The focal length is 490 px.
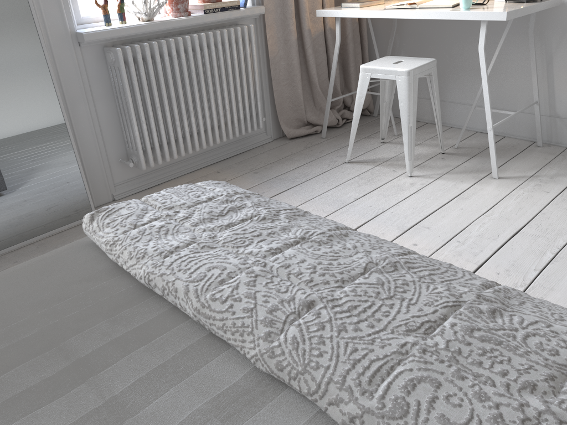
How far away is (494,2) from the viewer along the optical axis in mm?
2468

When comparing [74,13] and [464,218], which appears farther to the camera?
[74,13]

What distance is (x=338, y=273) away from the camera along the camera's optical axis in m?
0.73

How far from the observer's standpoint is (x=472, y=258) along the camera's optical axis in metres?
1.83

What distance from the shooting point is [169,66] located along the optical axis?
242cm

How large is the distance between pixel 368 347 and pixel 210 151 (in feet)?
7.99

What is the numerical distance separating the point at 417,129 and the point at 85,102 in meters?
2.01

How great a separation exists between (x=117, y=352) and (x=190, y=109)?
6.70 ft

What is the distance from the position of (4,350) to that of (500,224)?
1.85 metres

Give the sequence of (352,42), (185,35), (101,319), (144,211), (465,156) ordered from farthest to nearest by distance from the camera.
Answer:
(352,42), (465,156), (185,35), (144,211), (101,319)

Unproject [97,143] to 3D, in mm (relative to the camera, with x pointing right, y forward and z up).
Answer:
(-902, 2384, 329)

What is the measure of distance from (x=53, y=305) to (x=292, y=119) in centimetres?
254

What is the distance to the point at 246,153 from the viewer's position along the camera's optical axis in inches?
120

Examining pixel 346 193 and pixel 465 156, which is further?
pixel 465 156

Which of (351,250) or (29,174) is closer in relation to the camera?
(351,250)

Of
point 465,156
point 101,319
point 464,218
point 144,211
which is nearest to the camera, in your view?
point 101,319

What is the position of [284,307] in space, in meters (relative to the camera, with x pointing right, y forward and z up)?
(0.00, 0.67, -0.13)

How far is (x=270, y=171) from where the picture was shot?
107 inches

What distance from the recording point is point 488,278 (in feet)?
5.60

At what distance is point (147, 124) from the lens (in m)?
2.47

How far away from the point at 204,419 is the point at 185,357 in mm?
115

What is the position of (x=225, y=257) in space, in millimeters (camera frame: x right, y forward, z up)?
(-96, 806, -76)

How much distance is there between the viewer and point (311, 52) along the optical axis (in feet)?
9.82
